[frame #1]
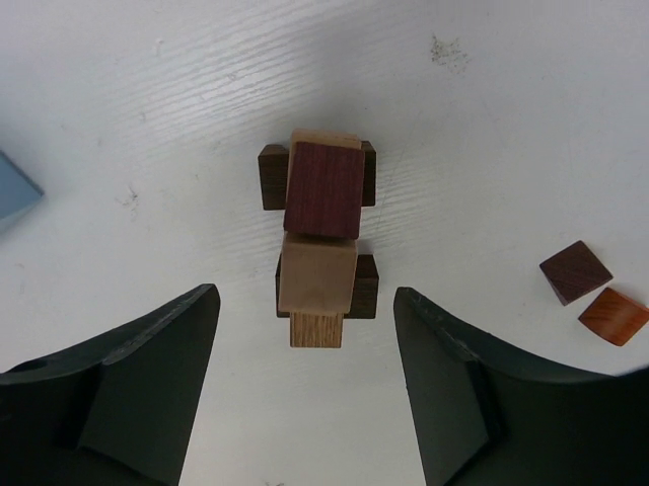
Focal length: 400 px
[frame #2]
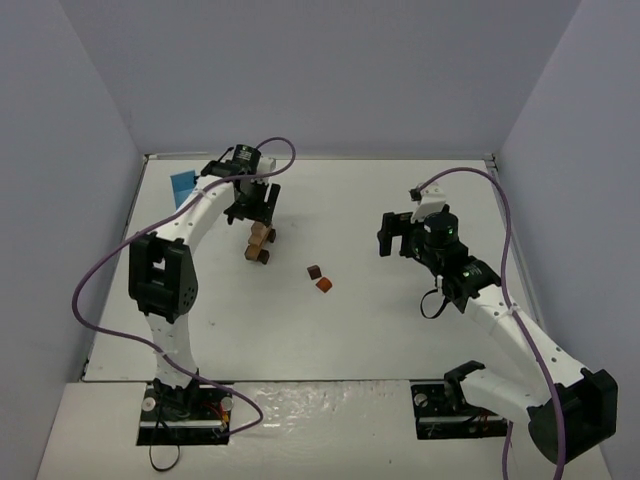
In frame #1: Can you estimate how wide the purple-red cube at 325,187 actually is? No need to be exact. Roughly 1 inch
